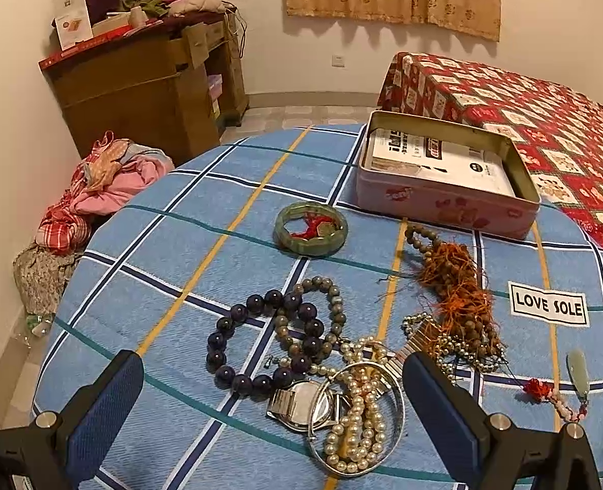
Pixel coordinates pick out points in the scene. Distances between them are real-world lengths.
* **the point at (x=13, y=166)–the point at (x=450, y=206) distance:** 1.285 meters.
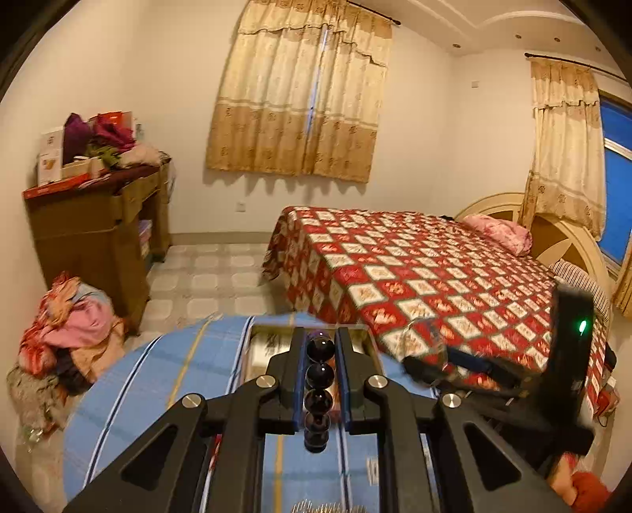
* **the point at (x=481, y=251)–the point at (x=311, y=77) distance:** 1.903 meters.
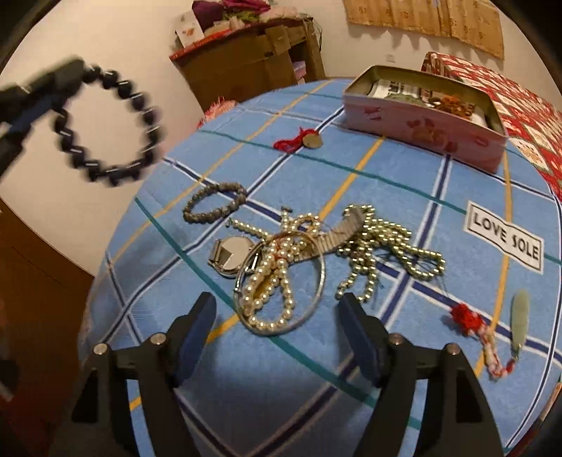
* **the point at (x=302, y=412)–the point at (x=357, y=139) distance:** 0.251 meters.
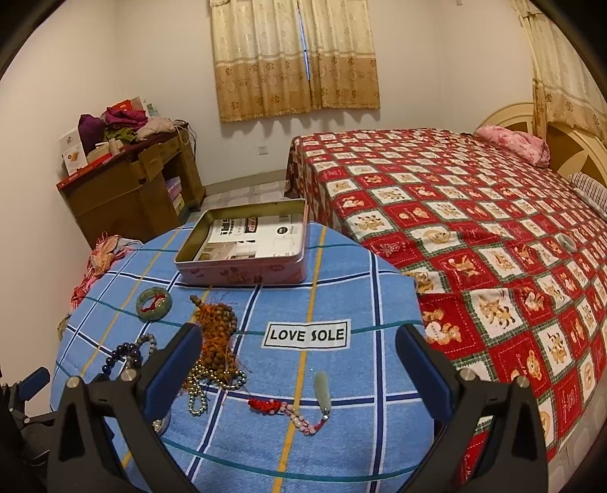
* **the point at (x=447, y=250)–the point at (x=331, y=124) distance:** 2.104 meters.
